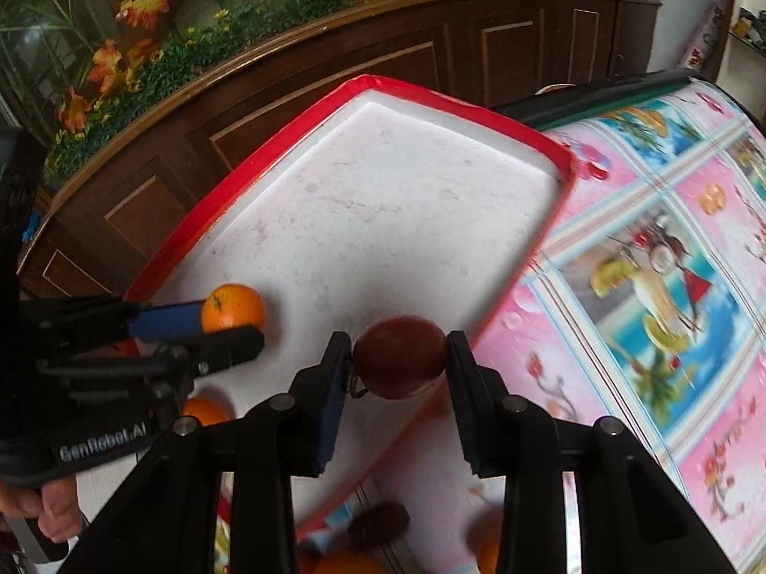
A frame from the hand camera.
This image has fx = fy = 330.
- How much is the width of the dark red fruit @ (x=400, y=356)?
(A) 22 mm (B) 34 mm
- B
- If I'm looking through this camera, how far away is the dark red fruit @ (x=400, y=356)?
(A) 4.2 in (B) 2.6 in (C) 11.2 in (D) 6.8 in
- A
